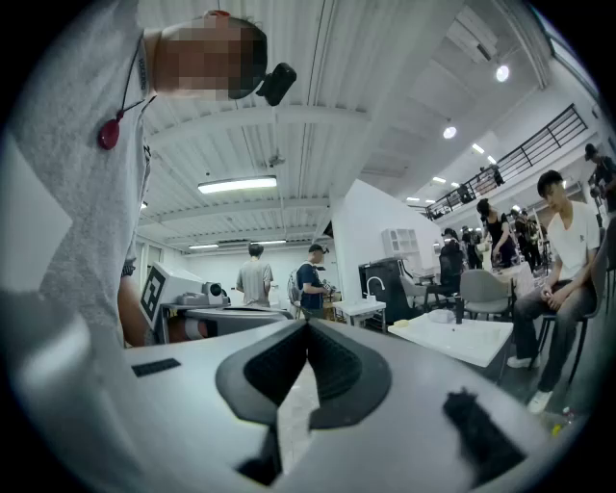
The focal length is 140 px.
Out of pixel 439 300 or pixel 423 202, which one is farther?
pixel 423 202

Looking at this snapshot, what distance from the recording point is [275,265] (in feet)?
14.984

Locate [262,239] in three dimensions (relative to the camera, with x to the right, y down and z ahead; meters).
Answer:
(-1.523, -0.295, 4.551)

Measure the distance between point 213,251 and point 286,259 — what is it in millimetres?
2642

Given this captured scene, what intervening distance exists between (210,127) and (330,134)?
4.494 ft

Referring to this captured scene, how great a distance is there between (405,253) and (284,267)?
3.504 meters

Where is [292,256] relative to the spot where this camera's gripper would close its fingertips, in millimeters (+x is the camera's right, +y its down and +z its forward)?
(-558, 214, 4581)

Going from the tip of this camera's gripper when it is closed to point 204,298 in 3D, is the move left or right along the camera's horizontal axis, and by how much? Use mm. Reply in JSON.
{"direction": "left", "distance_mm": 127}

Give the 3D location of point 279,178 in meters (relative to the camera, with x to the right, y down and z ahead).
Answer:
(-0.498, -1.165, 2.259)

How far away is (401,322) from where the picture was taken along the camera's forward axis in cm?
91.3

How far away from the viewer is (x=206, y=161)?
5.245 feet

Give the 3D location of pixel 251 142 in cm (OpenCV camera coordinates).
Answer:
(-72.0, -131.6, 150.8)

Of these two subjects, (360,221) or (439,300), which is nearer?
(439,300)

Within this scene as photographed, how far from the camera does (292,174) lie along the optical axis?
2219 millimetres

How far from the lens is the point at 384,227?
3401 millimetres

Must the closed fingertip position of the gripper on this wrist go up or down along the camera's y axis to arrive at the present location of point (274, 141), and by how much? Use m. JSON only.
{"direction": "up", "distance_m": 1.223}

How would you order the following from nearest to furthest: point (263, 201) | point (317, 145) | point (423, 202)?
point (317, 145)
point (263, 201)
point (423, 202)

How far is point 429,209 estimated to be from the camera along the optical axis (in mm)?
5237

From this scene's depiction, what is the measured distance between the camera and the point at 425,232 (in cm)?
354.3

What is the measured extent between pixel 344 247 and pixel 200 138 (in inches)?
103.21

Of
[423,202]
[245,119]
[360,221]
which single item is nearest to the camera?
[245,119]

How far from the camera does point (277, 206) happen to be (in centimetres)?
288.3

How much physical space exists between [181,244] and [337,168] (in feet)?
16.914

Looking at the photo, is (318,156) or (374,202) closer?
(318,156)

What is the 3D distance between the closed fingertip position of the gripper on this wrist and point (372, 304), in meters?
1.831

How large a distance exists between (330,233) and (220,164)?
340.9 cm

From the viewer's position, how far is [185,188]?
1.966 metres
